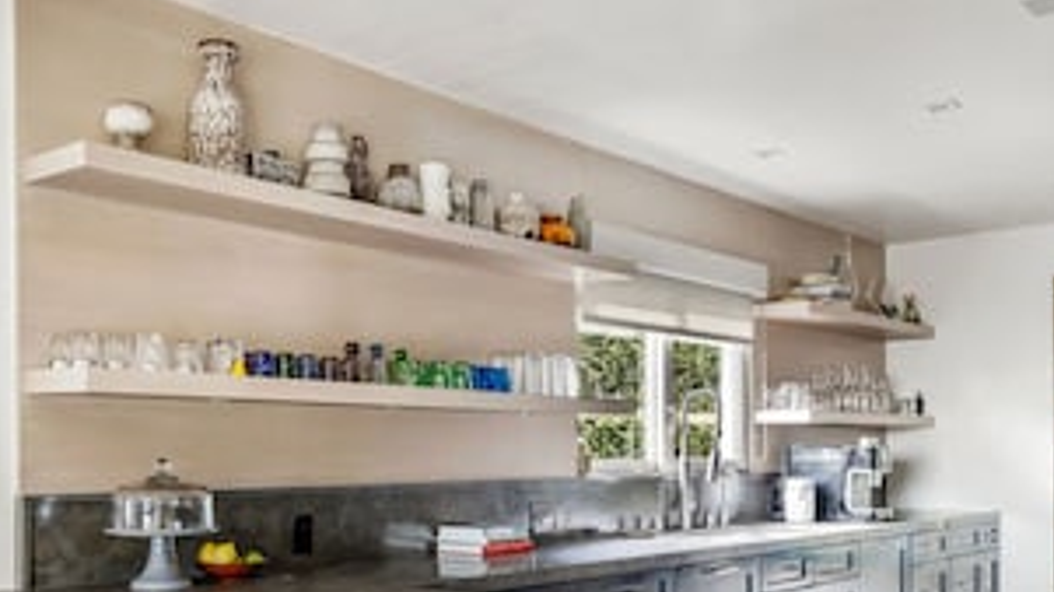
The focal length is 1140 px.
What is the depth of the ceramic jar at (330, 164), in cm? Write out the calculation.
Opposite edges: (327, 123), (327, 195)
Real span ≈ 20.1 cm
Span in the image = 195 - 123 = 72 px
Depth = focal length * real span / span in the image = 1140 * 20.1 / 72 = 318.2 cm
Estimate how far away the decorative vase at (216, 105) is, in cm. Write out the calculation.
Opposite edges: (217, 37), (217, 169)
Real span ≈ 34.4 cm
Span in the image = 169 - 37 = 132 px
Depth = focal length * real span / span in the image = 1140 * 34.4 / 132 = 297.1 cm
